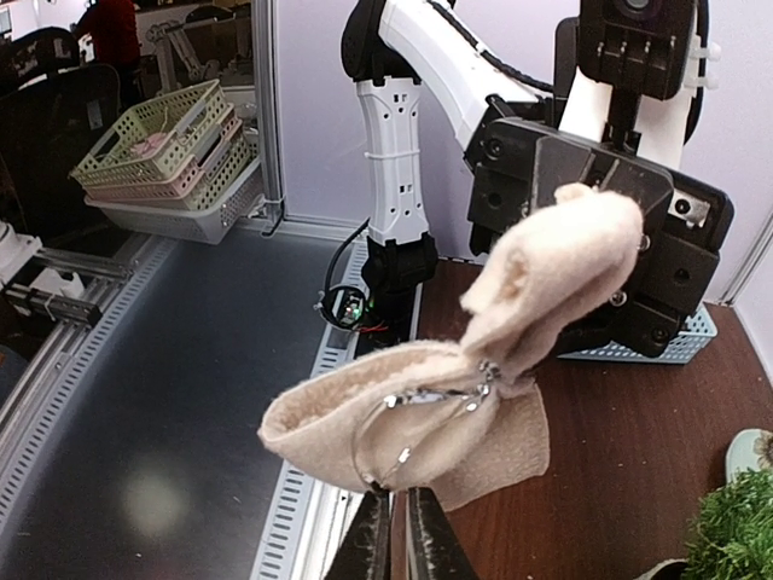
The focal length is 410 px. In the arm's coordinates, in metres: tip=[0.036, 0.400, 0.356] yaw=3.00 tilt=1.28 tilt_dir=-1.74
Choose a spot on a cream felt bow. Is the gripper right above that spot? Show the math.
Cream felt bow: at (559, 265)
Spot straight below the gripper: (399, 506)
Error right in the image: about 0.018 m
Error up in the image: about 0.011 m
Image right, in the arm's axes = (cos(yaw), sin(yaw)) = (cos(3.00), sin(3.00)) = (-0.990, 0.141)
Image up, in the arm's axes = (-sin(yaw), cos(yaw)) = (-0.141, -0.990)
Move = error right * image right + error up * image up = 0.018 * (-0.990, 0.141) + 0.011 * (-0.141, -0.990) = (-0.019, -0.008) m
Goal = tip + move = (0.036, 0.400) + (-0.019, -0.008) = (0.017, 0.392) m
Length of the move = sqrt((-0.019)^2 + (-0.008)^2) = 0.021 m
Lined up (within 0.02 m)? 0.021 >= 0.02, so no
